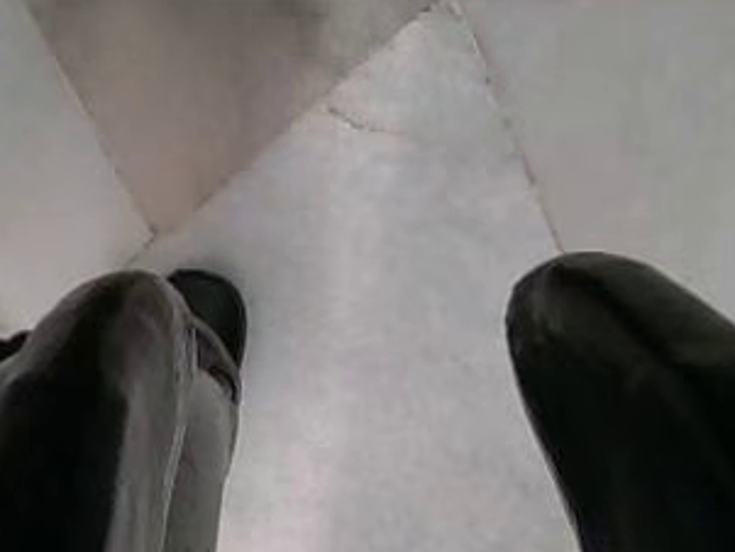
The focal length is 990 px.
From the viewpoint of this shot, is the surface at <587, 86> under 42 centimetres away? Write 1 for yes and 0 for no.
0
Which of the surface at <731, 431> and the surface at <323, 421> is at the greater distance from the camera? Use a full sentence.
Of the two, the surface at <731, 431> and the surface at <323, 421>, the farther is the surface at <323, 421>.
how far away is the surface at <684, 157> from the surface at <145, 98>
In centimetres, please. A rough figure will do. Use a full sentence.
Measured in 3D, the distance from the surface at <145, 98> to the surface at <684, 157> is 33 centimetres.
Tell me if the surface at <684, 157> is nearer to the camera than 90 centimetres. Write 1 for yes and 0 for no.
1
Under 30 centimetres from the camera, the surface at <145, 98>? Write 1 for yes and 0 for no.
0
What's the distance from my viewpoint to the surface at <570, 196> in centimetres? A rough figure will do. Use a full sentence.
In camera coordinates, the surface at <570, 196> has a depth of 63 centimetres.
